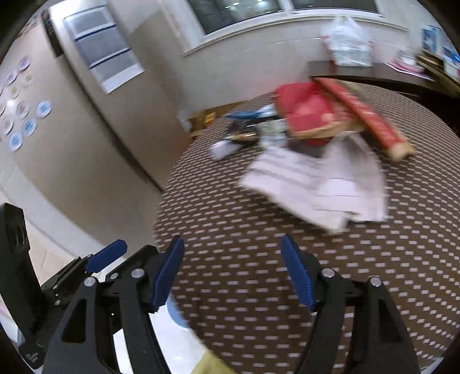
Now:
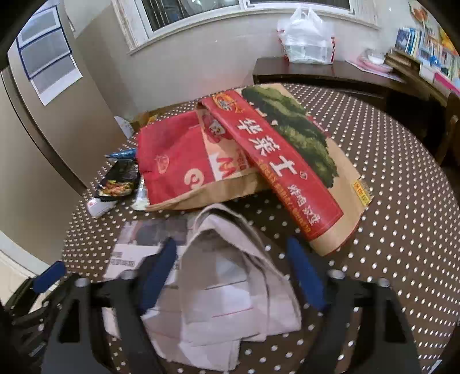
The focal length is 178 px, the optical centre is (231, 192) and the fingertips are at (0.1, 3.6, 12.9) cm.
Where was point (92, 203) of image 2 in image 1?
[218, 145]
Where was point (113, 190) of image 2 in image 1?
[241, 136]
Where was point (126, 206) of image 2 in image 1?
[249, 150]
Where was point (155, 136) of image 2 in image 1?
[293, 92]
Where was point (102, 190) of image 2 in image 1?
[229, 136]
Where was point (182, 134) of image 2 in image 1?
[309, 95]
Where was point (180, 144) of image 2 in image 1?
[309, 100]
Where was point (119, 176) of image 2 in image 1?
[243, 128]
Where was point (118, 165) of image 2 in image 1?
[236, 124]
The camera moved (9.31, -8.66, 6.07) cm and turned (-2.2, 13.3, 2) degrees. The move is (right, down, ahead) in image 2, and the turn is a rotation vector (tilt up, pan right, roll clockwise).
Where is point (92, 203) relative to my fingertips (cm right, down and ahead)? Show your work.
In image 1: (218, 145)
Lens distortion: too large to triangulate
Estimated depth ~ 16.3 cm
Right of the camera ~ -16.6 cm
Down from the camera ~ 1.3 cm
Offset = (right, down, depth) - fingertips = (-16.6, 1.3, 16.3) - (0.1, 3.6, 12.9) = (-16.7, -2.3, 3.4) cm
Is that point where the fingertips would close? no
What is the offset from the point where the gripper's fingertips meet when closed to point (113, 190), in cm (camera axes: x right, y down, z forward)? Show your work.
In image 1: (241, 136)
Lens distortion: too large to triangulate
Estimated depth ~ 17.0 cm
Right of the camera ~ -13.4 cm
Down from the camera ~ -0.2 cm
Offset = (right, down, depth) - fingertips = (-13.4, -0.2, 17.0) - (0.1, 3.6, 12.9) = (-13.5, -3.8, 4.1) cm
Is that point where the fingertips would close? no
